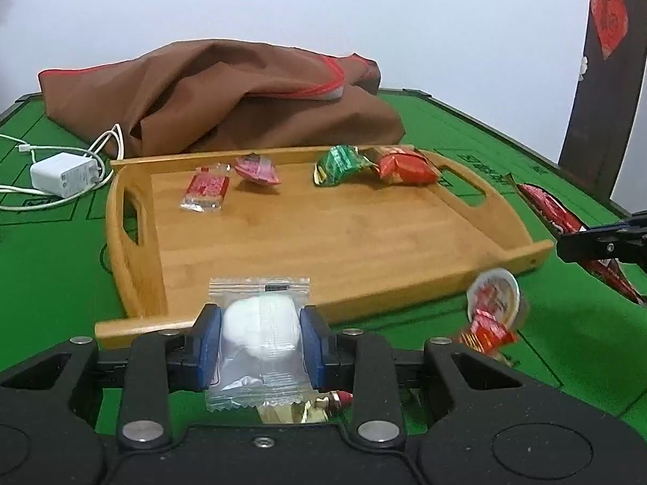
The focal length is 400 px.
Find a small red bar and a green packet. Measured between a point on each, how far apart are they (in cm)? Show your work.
Small red bar: at (207, 189), depth ≈ 38.1 cm
Green packet: at (341, 166), depth ≈ 42.0 cm
Gap in the image plane ≈ 13.9 cm
Depth gap = 42.0 - 38.1 = 3.9 cm
Straight-line distance = √(gap in the image plane² + depth gap²) = √(13.9² + 3.9²) = 14.4 cm
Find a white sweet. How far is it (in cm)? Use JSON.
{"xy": [261, 335], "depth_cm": 13.8}
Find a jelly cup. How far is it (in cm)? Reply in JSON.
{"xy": [495, 300], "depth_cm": 24.3}
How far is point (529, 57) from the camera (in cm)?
102.7
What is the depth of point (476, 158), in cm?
58.2
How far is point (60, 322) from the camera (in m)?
0.240
